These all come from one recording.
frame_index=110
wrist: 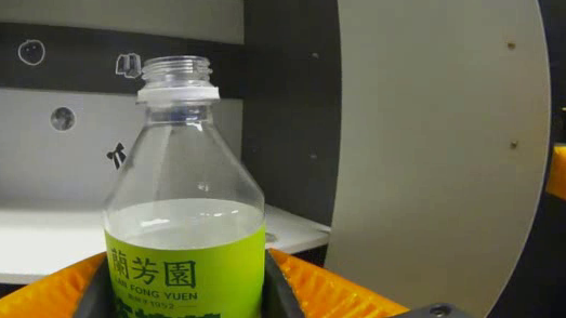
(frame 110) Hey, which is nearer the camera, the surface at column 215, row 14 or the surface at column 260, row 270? surface at column 260, row 270
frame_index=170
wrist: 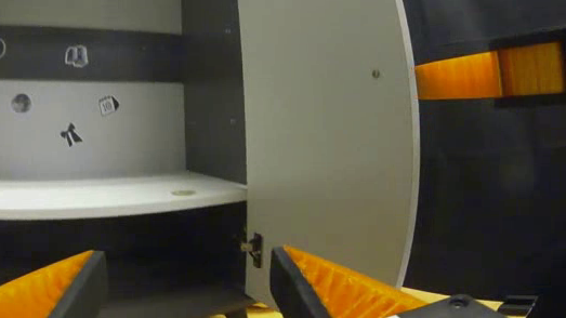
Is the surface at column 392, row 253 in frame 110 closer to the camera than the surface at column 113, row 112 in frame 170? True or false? True
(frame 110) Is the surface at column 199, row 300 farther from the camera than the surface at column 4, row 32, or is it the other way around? surface at column 4, row 32
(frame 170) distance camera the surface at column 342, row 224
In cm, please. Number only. 36.9
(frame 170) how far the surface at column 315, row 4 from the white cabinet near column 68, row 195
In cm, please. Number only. 43.2
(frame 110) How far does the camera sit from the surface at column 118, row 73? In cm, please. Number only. 50.7
